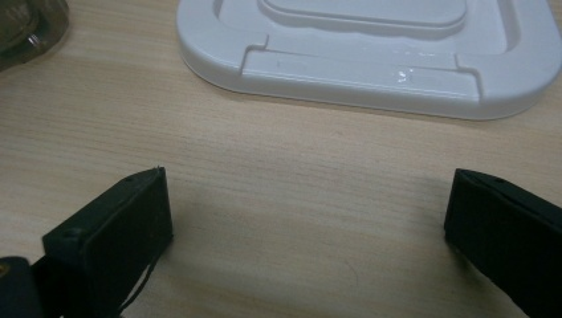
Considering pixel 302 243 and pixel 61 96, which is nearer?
pixel 302 243

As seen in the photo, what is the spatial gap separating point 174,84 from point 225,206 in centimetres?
6.2

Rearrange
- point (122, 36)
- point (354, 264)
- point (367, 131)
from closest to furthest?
1. point (354, 264)
2. point (367, 131)
3. point (122, 36)

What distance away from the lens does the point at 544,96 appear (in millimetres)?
122

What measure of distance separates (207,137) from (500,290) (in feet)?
0.363

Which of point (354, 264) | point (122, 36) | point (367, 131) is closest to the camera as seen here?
point (354, 264)

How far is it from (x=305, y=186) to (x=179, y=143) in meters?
0.051

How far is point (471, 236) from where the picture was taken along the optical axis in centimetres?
7.4

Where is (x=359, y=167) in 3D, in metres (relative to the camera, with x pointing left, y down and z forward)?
(-0.029, 0.003, 0.107)

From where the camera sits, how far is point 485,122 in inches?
4.56

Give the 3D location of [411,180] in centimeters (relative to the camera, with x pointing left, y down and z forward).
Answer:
(-4.7, 0.8, 10.4)

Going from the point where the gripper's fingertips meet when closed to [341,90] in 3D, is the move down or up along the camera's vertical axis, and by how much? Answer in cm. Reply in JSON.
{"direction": "up", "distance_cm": 3.3}

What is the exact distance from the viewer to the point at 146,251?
0.069 meters

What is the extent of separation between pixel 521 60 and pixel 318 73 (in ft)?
0.265

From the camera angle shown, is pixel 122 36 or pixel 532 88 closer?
pixel 532 88

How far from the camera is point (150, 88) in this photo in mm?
125

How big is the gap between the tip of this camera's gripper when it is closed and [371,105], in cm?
4.0

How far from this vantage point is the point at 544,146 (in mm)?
110

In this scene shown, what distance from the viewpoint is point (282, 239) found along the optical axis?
3.74 inches

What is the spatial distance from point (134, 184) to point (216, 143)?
0.046 metres

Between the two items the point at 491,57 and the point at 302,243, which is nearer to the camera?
the point at 302,243

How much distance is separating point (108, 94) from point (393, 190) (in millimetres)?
123

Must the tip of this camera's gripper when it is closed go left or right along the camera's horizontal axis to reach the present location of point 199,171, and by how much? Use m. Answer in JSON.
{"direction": "left", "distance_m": 0.039}

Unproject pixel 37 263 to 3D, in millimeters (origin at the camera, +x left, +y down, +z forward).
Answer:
(43, 18, 51)

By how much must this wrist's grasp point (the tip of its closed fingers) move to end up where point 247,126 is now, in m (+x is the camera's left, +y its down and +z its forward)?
(0.022, -0.019, 0.003)

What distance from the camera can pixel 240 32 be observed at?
0.399 feet

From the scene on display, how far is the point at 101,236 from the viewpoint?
0.054 meters
